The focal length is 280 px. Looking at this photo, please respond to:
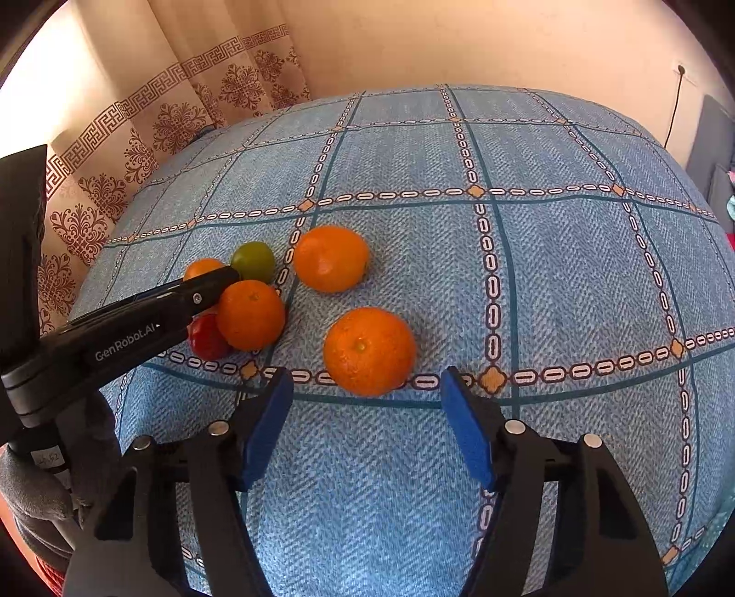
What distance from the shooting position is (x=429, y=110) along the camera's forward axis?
0.26 m

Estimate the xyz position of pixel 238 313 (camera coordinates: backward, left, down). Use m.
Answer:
(-0.132, 0.063, 0.006)

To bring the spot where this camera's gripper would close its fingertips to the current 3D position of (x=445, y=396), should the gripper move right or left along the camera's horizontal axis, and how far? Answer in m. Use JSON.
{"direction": "right", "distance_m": 0.031}

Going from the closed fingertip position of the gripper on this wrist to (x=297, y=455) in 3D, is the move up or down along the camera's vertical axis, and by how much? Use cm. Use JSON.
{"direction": "down", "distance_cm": 3.7}

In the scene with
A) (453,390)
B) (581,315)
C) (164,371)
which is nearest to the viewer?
(453,390)

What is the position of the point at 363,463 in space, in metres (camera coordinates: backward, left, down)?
(-0.111, 0.000, 0.072)

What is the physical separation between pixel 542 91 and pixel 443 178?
30.9 cm

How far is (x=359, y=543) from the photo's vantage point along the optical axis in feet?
0.30

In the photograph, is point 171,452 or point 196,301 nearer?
point 171,452

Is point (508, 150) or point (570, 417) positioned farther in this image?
point (508, 150)

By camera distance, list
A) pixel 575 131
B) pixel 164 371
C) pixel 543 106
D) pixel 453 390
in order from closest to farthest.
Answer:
pixel 453 390
pixel 164 371
pixel 575 131
pixel 543 106

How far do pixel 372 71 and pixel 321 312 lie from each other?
991 millimetres

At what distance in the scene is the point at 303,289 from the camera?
166 millimetres

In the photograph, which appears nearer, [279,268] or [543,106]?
[279,268]

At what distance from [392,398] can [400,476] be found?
3.7cm

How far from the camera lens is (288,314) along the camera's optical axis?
16.0cm

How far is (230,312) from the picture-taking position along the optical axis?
132 mm

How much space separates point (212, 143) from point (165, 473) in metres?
0.47

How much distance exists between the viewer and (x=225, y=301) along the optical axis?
134 mm

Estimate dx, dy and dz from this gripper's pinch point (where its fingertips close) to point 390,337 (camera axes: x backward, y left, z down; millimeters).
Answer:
(20, -9, -22)

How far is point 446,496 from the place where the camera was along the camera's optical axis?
0.10 meters

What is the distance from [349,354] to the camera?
109 millimetres

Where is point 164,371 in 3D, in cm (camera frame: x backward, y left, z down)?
(-15.3, 13.6, 4.8)

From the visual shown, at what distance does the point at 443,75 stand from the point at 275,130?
766 mm

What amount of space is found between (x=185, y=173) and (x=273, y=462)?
15.04 inches

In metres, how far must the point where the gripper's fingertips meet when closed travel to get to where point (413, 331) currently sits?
0.03

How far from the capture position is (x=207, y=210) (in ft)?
0.77
